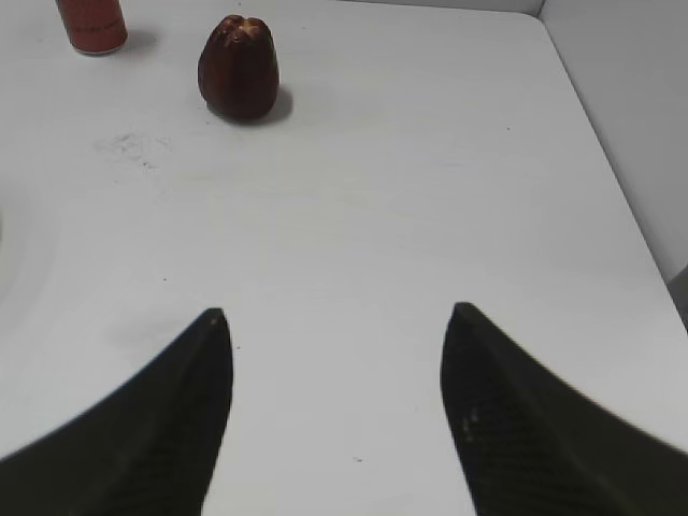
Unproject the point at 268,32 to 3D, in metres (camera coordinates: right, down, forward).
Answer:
(-0.065, -0.170, 0.439)

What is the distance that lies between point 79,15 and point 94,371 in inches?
14.05

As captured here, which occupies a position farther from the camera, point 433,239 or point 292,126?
point 292,126

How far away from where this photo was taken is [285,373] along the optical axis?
33.0 cm

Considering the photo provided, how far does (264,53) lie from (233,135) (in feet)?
0.255

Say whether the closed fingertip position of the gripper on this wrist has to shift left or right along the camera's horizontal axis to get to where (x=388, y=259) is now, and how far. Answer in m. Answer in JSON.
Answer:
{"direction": "right", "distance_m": 0.032}

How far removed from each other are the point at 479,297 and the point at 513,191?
110 mm

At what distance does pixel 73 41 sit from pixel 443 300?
45.2 cm

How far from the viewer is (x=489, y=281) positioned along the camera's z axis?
0.370 m

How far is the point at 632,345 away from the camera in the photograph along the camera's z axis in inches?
13.35

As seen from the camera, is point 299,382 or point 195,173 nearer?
point 299,382

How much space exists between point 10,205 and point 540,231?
41.0 centimetres

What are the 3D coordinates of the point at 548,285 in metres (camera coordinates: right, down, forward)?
(0.140, 0.033, 0.368)

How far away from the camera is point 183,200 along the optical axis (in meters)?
0.418

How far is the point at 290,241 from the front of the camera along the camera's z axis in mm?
394

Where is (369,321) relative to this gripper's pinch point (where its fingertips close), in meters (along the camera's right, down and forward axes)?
(0.016, 0.030, 0.229)

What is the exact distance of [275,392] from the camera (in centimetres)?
32.4

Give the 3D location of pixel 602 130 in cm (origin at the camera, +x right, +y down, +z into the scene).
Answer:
(23.2, -9.8, 48.2)

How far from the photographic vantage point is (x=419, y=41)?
580 millimetres

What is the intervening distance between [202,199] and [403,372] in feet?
0.686

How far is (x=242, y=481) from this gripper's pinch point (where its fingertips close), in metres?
0.214

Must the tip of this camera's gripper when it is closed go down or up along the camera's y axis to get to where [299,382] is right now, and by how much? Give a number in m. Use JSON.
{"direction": "down", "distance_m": 0.063}

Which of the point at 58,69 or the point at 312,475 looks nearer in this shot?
the point at 312,475

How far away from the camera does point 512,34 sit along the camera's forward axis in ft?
1.946

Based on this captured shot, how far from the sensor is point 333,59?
0.550 meters

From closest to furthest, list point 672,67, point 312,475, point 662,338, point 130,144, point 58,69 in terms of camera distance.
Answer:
point 312,475 < point 662,338 < point 672,67 < point 130,144 < point 58,69

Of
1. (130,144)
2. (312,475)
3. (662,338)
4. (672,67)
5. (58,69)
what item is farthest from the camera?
(58,69)
